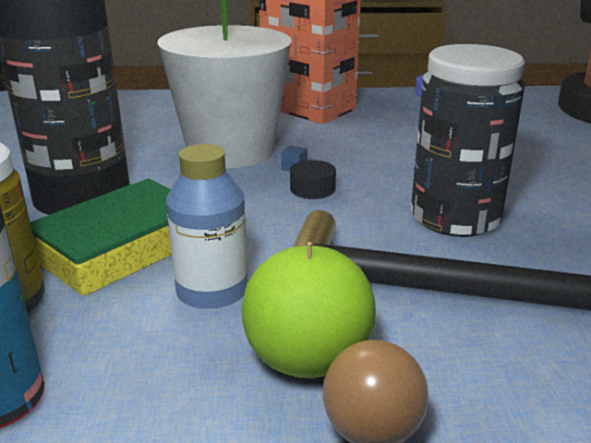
### distance the sponge located at (x=105, y=236) and the block located at (x=292, y=156)
Roughly is fine. Spell it out.
Twenty-three centimetres.

### distance the bottle located at (x=207, y=230) and the spot at (x=297, y=327)
Roughly is fine. Spell it out.
Eleven centimetres.

### distance the spot at (x=153, y=247) and the spot at (x=39, y=317)
Roughly is fine. Spell it out.
Ten centimetres.

### distance the spot at (x=324, y=352) and the spot at (x=291, y=252)
Roughly is fine. Spell it out.
Six centimetres.

### distance the spot at (x=549, y=290) and the spot at (x=577, y=368)
Roughly is fine. Spell it out.
Six centimetres.

### How far away from the viewer does the block located at (x=292, y=156) sit? Roughly is fine. Spell it out.
Sixty-six centimetres.

### is the bottle located at (x=207, y=230) further away than 95 centimetres from cam
Answer yes or no.
No.

### What is the distance between the camera and the sponge located at (x=105, y=236)? Roughly is fine. Spell it out.
Forty-nine centimetres.

